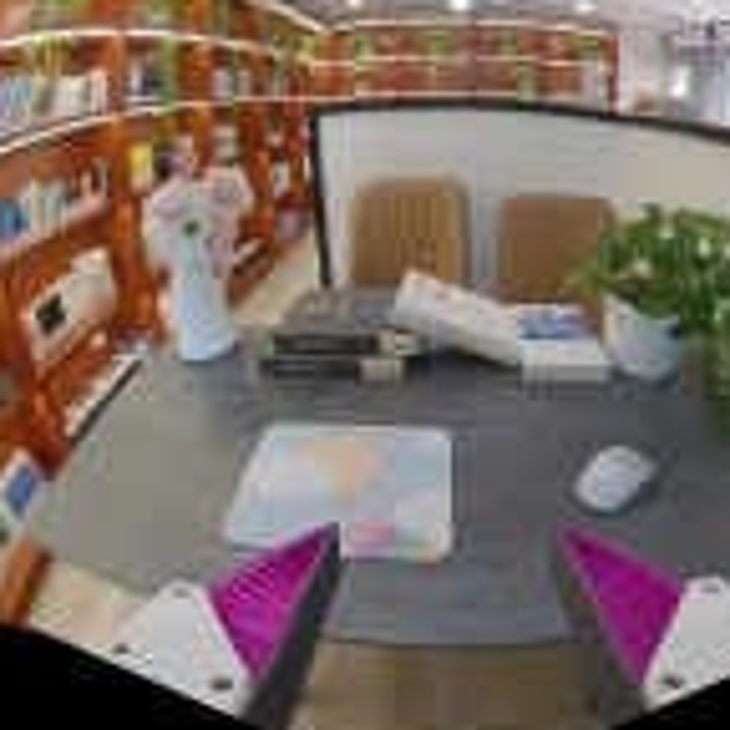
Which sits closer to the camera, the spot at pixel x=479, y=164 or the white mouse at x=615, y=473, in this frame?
white mouse at x=615, y=473
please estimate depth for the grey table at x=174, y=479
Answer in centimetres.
53.8
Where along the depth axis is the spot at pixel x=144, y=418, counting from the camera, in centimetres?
65.7
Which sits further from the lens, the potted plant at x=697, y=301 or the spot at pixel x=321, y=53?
spot at pixel x=321, y=53
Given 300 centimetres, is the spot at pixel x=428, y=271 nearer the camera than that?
Yes.
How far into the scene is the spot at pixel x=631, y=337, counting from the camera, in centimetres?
58.8
